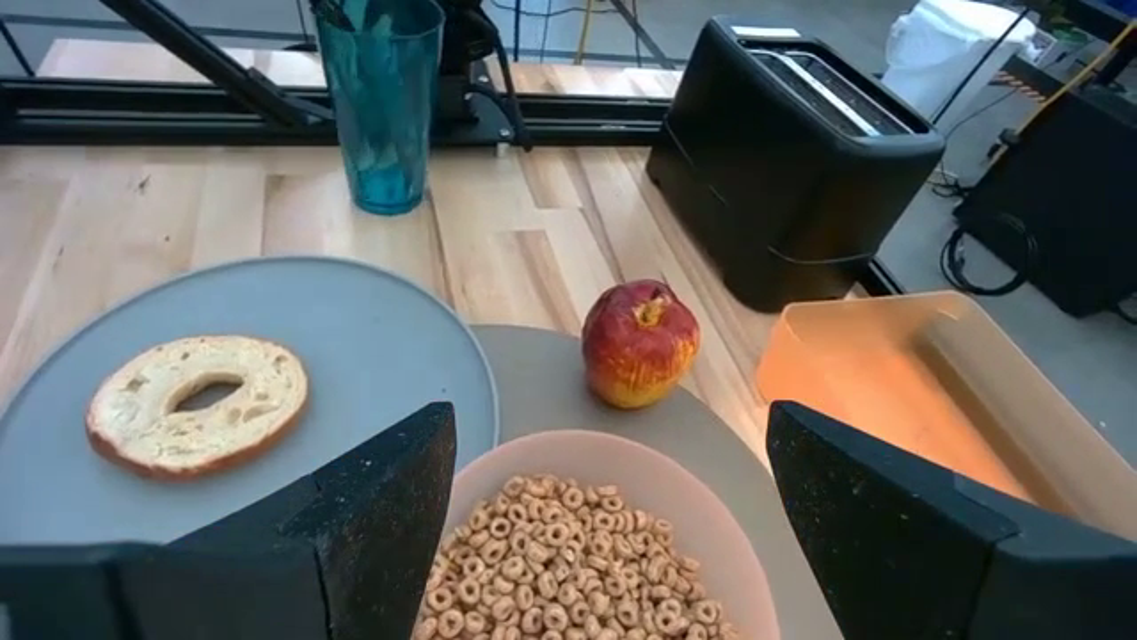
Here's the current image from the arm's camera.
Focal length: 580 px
dist the apple located at (642, 328) to the bagel located at (174, 445) - 0.268 m.
estimated width of the apple located at (642, 328) - 0.081 m.
the bagel located at (174, 445) depth - 0.306 m.
